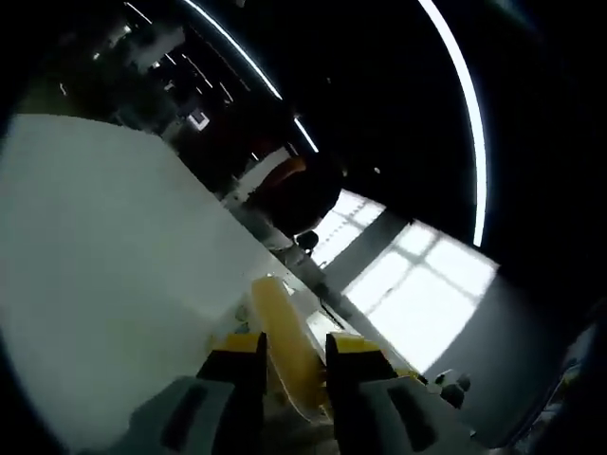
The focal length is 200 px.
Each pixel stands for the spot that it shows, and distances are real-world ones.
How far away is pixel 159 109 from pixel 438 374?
4044 millimetres

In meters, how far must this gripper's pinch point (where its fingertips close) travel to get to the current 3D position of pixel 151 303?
0.14

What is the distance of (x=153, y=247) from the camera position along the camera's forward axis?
206 millimetres

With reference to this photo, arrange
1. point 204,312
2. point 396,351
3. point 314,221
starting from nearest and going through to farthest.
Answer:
point 204,312
point 314,221
point 396,351

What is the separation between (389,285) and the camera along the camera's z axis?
2621 mm

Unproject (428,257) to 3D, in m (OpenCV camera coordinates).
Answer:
(1.864, 0.257, 2.489)

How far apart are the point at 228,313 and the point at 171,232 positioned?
0.521 feet

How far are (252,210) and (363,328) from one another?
7.194 ft

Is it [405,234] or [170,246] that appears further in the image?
[405,234]

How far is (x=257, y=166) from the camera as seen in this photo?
5.28m

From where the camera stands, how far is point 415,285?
236.2 cm

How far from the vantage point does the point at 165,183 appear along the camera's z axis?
0.39 metres

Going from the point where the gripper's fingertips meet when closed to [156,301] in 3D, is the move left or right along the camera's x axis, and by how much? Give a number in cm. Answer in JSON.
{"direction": "left", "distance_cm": 13.8}

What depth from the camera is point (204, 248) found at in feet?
1.18

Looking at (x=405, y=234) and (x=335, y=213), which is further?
(x=335, y=213)

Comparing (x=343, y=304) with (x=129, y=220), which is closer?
(x=129, y=220)

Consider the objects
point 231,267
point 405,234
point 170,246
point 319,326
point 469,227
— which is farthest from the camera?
point 405,234

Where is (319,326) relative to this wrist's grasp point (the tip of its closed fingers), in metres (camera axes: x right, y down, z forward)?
(0.070, 0.260, 0.544)

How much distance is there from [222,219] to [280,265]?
1.449 ft

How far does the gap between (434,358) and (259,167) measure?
224.46 inches

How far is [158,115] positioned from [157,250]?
82.93 inches

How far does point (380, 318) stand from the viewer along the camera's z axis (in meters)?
2.39

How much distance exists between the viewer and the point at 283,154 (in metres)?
5.53

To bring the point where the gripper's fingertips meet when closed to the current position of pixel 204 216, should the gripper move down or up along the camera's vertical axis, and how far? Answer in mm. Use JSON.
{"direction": "up", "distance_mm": 114}

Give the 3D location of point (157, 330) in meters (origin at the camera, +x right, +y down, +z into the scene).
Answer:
(-0.124, 0.079, 0.128)

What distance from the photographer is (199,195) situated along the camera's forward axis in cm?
62.2

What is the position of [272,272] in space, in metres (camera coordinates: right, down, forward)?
(-0.105, 0.125, 0.752)
